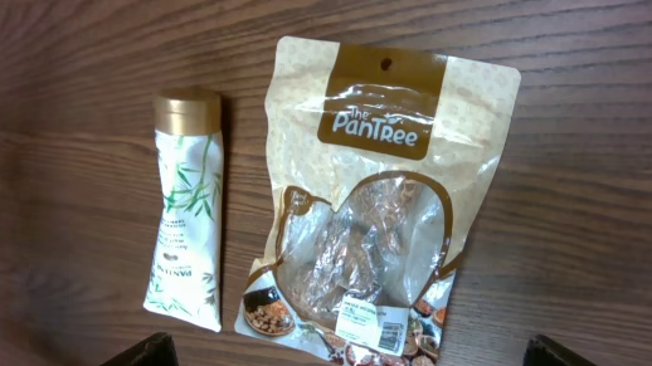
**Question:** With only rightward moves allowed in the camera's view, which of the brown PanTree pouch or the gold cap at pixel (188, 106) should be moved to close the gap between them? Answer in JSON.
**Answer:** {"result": "the gold cap"}

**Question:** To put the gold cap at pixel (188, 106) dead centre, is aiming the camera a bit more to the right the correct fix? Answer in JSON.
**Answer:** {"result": "no"}

